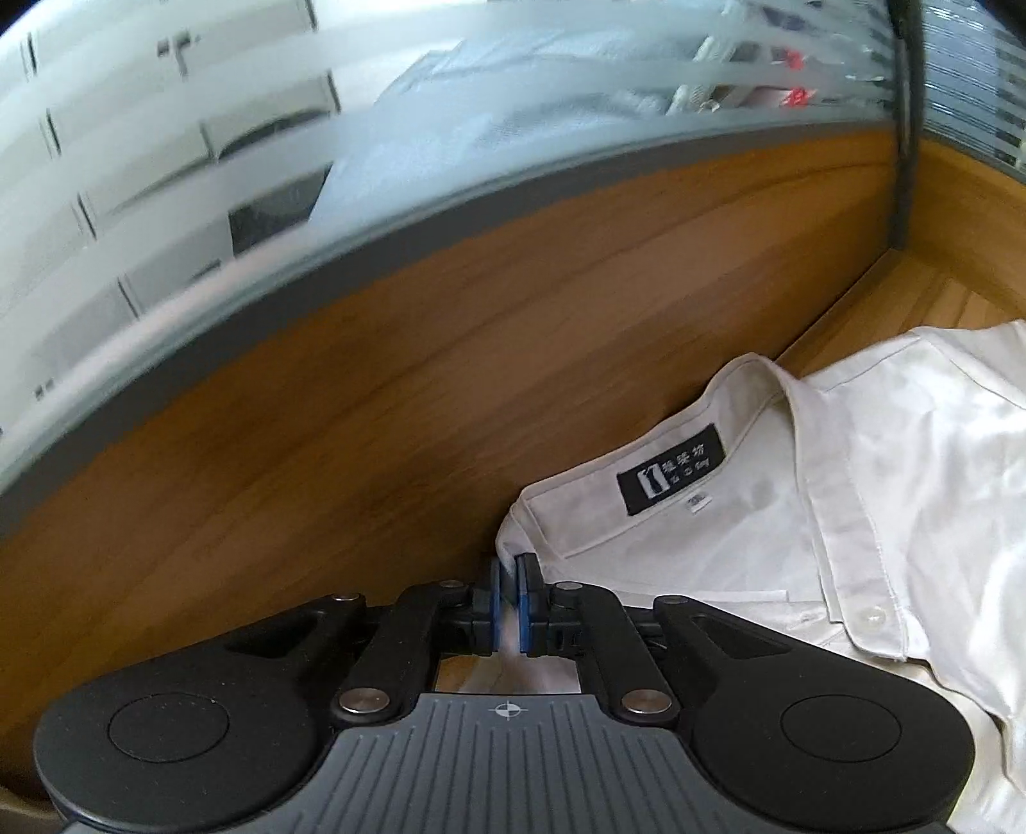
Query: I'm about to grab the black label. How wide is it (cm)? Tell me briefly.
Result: Approximately 1.8 centimeters.
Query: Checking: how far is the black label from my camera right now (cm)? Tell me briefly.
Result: Approximately 18.9 centimeters.
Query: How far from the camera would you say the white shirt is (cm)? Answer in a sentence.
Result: That's 17.0 centimeters.
